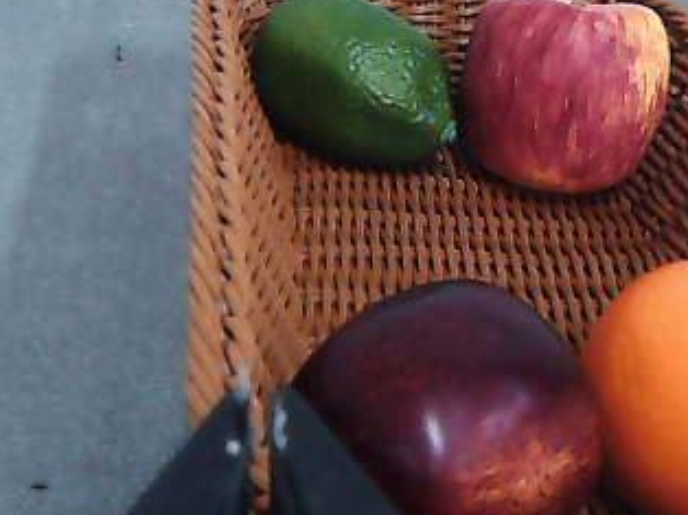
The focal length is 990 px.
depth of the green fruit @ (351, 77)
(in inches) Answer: ~13.6 in.
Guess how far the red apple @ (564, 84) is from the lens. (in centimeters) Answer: ~33.0 cm.
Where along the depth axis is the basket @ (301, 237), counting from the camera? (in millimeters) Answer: ~333 mm.
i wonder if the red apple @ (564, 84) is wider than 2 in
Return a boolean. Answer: True
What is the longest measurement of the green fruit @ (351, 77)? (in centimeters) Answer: ~8.1 cm.
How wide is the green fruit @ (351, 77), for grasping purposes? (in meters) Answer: ~0.056 m.
